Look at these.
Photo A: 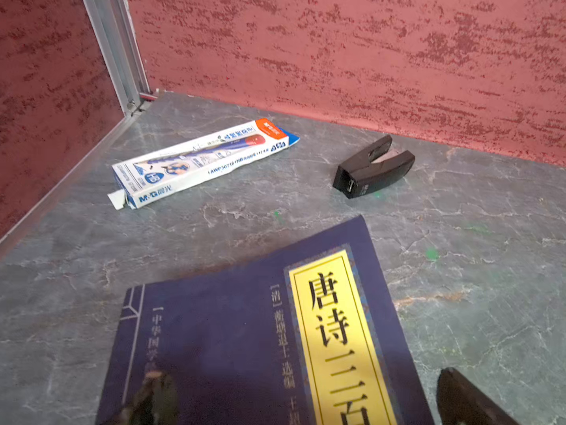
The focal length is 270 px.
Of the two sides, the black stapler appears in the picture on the right.
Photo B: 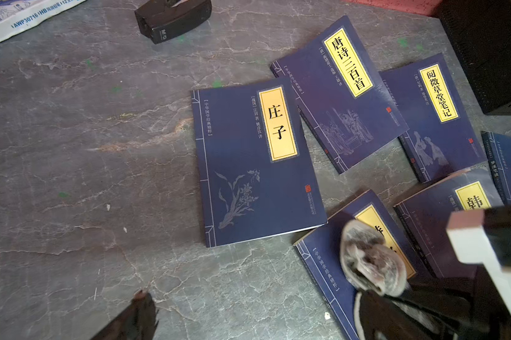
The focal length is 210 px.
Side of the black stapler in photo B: left.
